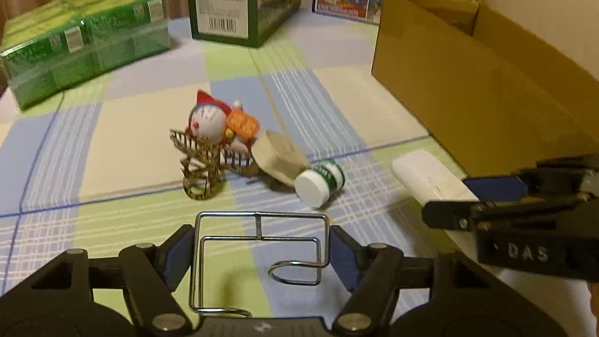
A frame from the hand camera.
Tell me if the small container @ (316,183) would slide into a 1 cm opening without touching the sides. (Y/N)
N
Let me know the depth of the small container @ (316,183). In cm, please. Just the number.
24.6
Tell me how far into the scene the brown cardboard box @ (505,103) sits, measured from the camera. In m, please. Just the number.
0.218
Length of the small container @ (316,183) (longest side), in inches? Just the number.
1.7
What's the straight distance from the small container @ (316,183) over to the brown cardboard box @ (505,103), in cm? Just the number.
18.8
